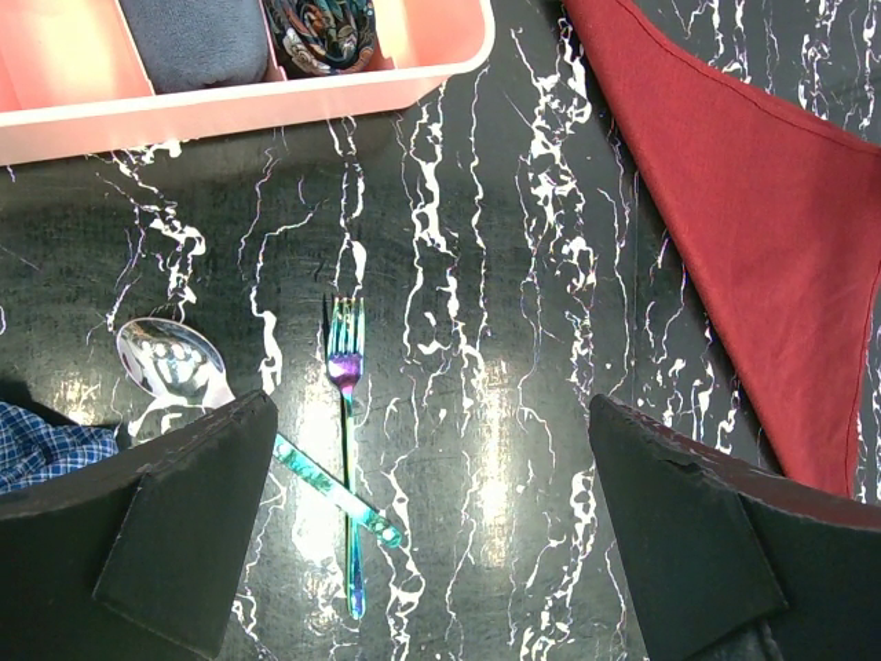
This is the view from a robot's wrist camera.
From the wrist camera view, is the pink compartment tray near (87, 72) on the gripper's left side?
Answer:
yes
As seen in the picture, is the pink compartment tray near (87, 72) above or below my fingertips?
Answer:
above
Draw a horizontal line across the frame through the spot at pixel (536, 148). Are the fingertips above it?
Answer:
no
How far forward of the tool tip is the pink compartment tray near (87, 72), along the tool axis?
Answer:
8.3 inches
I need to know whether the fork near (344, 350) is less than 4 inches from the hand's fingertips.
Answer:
no
